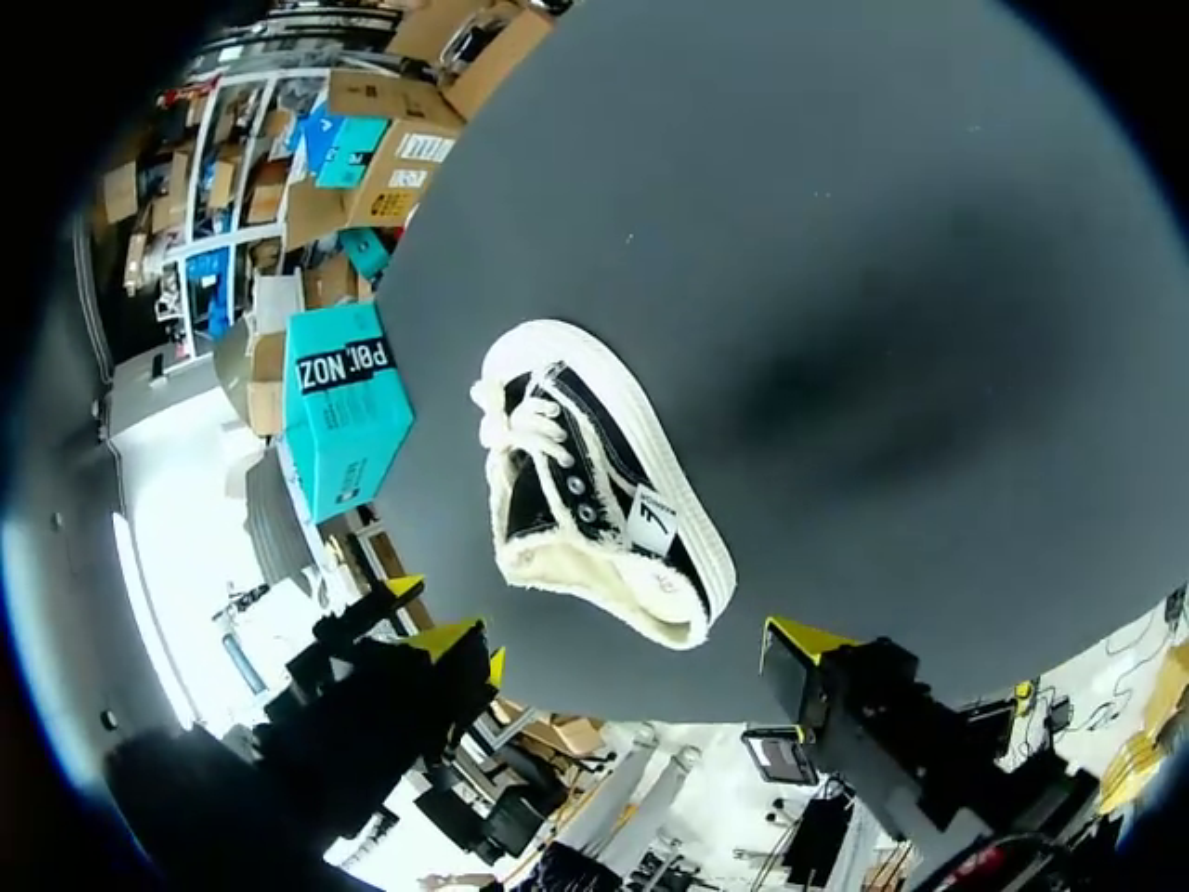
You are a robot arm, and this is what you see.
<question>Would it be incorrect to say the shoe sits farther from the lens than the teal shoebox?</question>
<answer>yes</answer>
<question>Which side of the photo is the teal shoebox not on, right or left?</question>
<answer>right</answer>
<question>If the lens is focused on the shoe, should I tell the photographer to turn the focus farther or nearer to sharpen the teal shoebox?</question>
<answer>farther</answer>
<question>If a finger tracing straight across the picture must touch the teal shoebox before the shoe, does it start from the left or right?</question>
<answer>left</answer>
